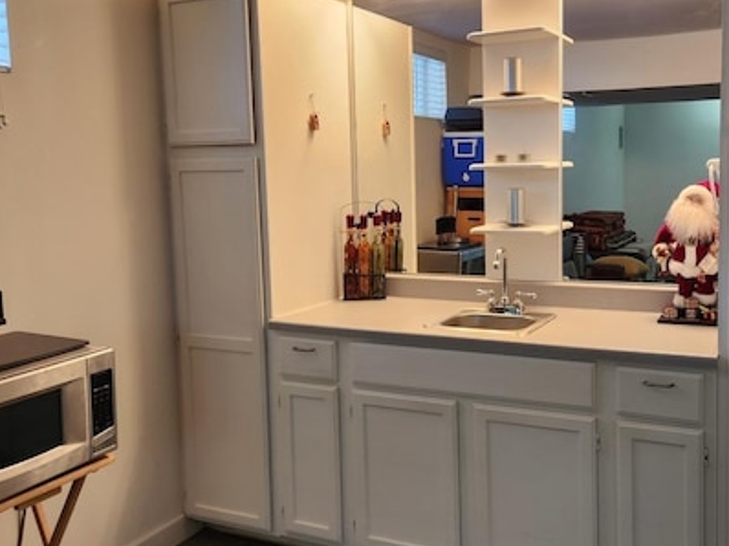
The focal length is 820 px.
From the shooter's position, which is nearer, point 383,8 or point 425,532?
point 425,532

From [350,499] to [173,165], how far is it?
1371 millimetres

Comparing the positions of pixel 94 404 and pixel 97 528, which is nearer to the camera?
pixel 94 404

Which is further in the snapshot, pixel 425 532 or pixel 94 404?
pixel 425 532

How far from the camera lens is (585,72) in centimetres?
296

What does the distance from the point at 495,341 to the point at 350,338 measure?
1.74 feet

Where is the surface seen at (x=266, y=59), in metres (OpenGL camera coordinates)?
(-0.34, 0.75, -2.90)

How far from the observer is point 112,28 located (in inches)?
113

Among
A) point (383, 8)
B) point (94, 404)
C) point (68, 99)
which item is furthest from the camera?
point (383, 8)

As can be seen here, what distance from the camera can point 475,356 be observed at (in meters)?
2.58

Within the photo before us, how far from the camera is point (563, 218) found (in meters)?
3.07

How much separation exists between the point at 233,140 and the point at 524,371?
129 centimetres

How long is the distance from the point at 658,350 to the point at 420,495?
94 centimetres

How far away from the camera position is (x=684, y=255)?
2.66 meters

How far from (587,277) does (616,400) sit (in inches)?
29.4

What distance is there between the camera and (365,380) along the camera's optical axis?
2792mm

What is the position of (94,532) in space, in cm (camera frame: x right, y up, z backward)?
(-93, -89, -291)

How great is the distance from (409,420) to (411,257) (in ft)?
3.00

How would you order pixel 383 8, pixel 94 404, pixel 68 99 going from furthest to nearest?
pixel 383 8, pixel 68 99, pixel 94 404

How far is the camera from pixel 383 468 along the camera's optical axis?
9.20ft

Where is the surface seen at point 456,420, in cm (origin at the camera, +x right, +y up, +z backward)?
(30, -48, -264)

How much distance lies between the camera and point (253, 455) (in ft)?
10.0

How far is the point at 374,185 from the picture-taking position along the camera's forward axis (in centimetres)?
351
